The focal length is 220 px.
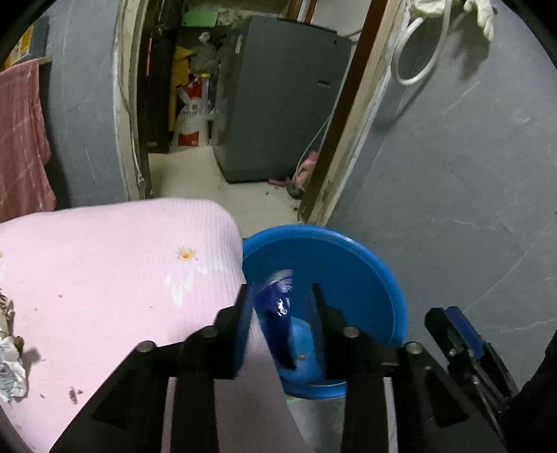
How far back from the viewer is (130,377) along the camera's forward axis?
0.046 meters

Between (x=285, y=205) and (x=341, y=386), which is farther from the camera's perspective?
(x=285, y=205)

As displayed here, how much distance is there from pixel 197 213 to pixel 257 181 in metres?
0.994

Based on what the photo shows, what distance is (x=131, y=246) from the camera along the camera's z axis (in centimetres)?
15.6

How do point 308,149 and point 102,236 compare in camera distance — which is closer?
point 102,236

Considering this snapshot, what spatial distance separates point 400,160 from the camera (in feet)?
2.039

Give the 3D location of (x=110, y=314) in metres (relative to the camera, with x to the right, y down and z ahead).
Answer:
(-0.120, 0.061, 0.110)

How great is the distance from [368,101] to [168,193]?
3.138 feet

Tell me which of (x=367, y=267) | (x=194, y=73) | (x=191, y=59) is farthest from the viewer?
(x=194, y=73)

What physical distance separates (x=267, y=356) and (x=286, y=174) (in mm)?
1114

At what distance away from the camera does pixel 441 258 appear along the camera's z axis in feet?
1.625

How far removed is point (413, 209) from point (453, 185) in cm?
16.8

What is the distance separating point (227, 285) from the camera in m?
0.156

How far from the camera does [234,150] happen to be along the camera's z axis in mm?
960

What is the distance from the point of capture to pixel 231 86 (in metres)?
0.802

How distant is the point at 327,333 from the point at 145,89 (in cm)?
70.6

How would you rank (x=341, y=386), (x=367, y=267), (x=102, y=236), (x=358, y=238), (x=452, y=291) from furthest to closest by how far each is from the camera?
1. (x=358, y=238)
2. (x=452, y=291)
3. (x=367, y=267)
4. (x=341, y=386)
5. (x=102, y=236)

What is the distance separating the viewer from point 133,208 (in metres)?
0.192

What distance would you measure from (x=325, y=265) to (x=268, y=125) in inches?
30.00

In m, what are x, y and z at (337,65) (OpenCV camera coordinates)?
(0.271, -0.752, 0.779)

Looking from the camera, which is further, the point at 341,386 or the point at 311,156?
the point at 311,156

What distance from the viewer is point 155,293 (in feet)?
0.435

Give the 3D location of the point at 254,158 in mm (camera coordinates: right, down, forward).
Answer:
(-119, -337, 1031)
